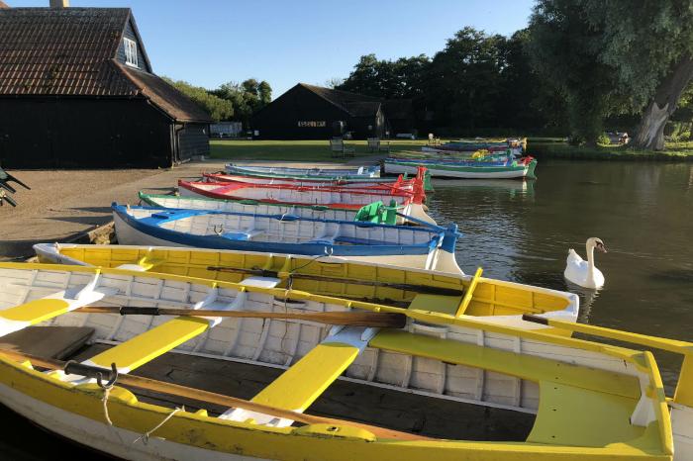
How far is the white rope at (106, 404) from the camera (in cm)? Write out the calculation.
Edge pixels: (107, 387), (107, 425)
Actual span: about 29.8 cm
Span in pixels = 425 - 387 = 38 px
Focal length: about 510 px
Distance from the camera = focal length * actual span / span in pixels = 510 * 29.8 / 38 = 399.9 cm
